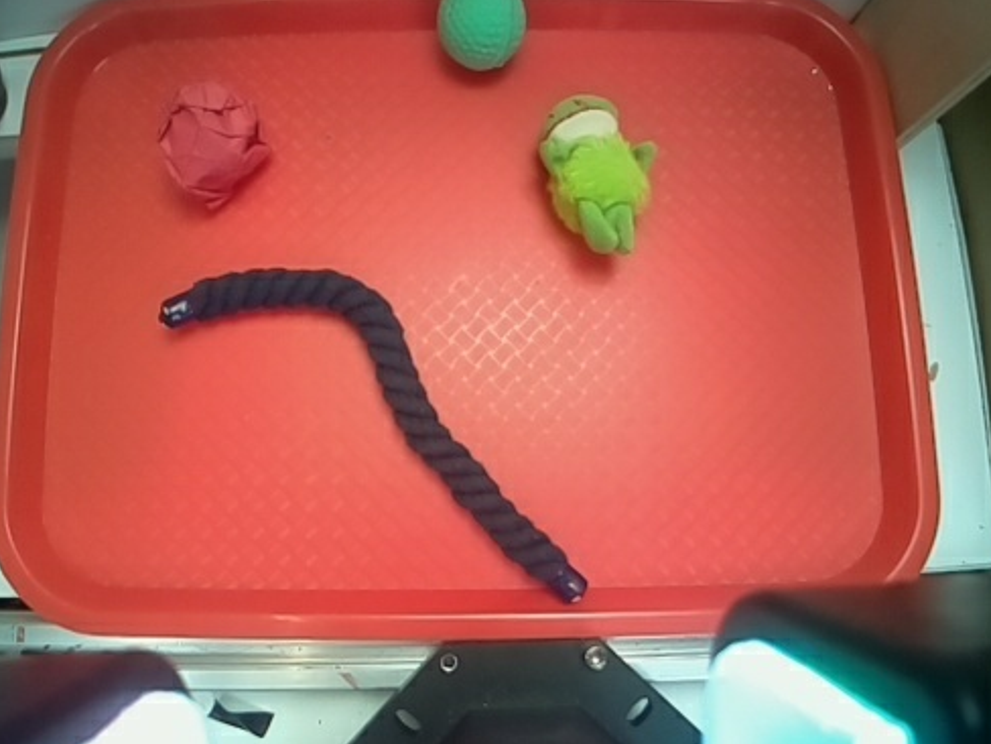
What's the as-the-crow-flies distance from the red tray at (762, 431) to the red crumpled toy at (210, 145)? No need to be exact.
Approx. 27 centimeters
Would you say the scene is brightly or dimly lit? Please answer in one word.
Brightly
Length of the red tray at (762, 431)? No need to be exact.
Approx. 41 centimeters
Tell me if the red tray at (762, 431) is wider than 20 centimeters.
Yes
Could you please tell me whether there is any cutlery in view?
No, there isn't any.
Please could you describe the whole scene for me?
A red tray with a woven texture holds a dark twisted rope, a green plush toy, a crumpled red ball and a green ball at its top edge. The tray rests on a pale surface, and parts of a dark gripper are visible along the bottom of the view.
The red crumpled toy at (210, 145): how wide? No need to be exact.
Approx. 5 centimeters
